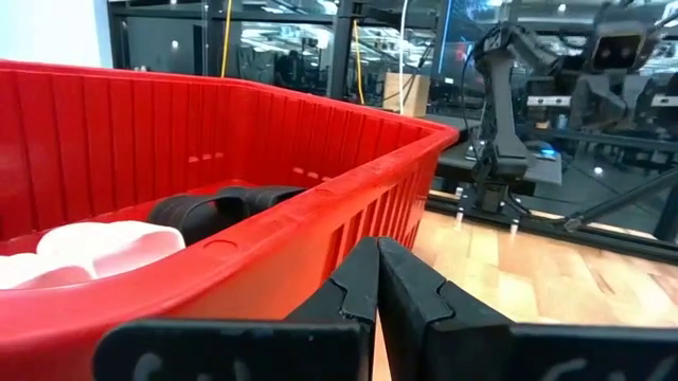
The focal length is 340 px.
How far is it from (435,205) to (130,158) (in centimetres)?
59.9

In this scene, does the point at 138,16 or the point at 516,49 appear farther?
the point at 138,16

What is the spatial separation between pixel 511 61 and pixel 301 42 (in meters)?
4.00

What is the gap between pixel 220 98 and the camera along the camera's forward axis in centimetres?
64.3

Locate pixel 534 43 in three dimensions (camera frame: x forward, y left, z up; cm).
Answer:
(61.2, -34.8, 27.1)

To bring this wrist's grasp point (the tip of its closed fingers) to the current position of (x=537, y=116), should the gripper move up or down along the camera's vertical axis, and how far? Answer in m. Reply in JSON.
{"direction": "up", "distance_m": 0.121}

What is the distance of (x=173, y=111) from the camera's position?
0.56 meters

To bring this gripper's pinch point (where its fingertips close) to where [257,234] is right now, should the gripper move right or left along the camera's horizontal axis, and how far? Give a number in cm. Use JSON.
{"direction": "left", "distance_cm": 3.9}

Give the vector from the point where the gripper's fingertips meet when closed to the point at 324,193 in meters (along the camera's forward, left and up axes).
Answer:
(0.054, 0.018, 0.019)

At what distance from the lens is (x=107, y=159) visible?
0.48 metres

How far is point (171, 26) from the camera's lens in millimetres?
4581

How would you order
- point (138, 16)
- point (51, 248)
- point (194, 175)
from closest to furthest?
point (51, 248) → point (194, 175) → point (138, 16)

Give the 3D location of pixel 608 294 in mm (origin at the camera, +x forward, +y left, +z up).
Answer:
(495, -390, -148)

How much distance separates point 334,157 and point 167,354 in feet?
1.99

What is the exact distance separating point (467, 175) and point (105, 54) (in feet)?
17.38

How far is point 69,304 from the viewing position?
74 millimetres

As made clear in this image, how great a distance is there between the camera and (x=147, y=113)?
1.695 feet

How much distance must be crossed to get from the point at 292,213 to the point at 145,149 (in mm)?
491

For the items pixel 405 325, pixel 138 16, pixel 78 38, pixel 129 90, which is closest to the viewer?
pixel 405 325

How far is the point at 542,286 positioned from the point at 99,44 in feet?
18.57

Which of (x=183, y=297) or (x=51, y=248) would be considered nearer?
(x=183, y=297)

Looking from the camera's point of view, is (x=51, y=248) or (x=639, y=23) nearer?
(x=51, y=248)

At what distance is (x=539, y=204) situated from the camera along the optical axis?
3.230 feet

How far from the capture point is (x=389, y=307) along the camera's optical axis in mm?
83

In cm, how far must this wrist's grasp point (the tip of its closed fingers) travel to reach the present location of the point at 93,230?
38.6

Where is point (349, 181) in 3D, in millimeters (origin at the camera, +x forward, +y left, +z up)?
(184, -4, 6)

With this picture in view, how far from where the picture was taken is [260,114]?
0.69 meters
